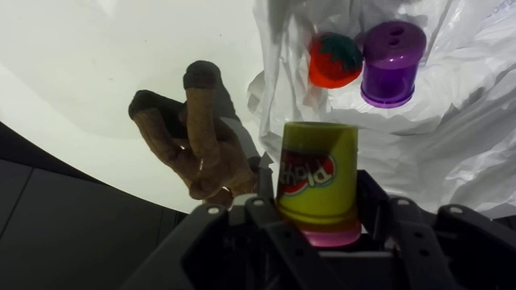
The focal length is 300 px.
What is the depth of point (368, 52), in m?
0.238
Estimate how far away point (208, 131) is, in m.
0.282
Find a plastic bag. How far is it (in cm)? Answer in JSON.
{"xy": [435, 169], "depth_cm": 29.9}
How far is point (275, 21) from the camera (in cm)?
19.5
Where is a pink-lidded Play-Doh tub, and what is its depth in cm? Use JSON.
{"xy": [318, 177], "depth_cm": 13.4}
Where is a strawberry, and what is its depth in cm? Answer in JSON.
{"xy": [336, 62], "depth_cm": 23.9}
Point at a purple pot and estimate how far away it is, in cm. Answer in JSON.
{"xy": [389, 82], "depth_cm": 25.2}
